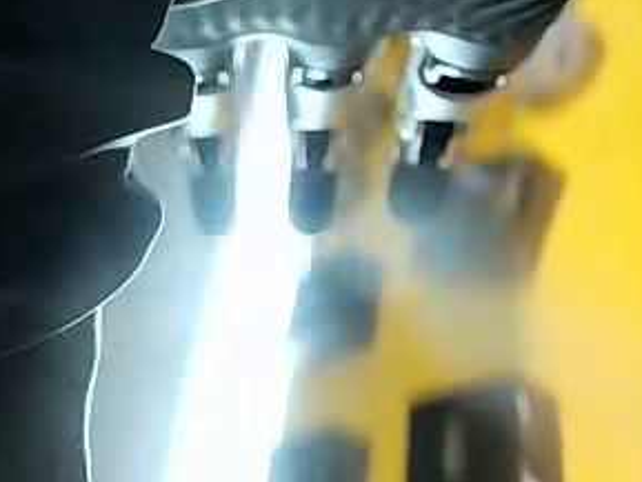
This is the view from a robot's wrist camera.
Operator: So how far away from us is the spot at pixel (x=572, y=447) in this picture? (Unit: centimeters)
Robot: 44.9 centimeters.
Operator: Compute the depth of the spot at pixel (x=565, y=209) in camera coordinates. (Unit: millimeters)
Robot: 543 millimeters.
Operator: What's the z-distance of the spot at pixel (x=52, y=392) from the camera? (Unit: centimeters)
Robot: 5.7 centimeters.
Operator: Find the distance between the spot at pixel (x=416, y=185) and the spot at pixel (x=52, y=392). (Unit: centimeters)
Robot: 11.6 centimeters.
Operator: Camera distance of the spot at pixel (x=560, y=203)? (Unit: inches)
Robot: 21.7 inches.
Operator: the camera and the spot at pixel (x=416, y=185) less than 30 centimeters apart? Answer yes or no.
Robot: Yes.
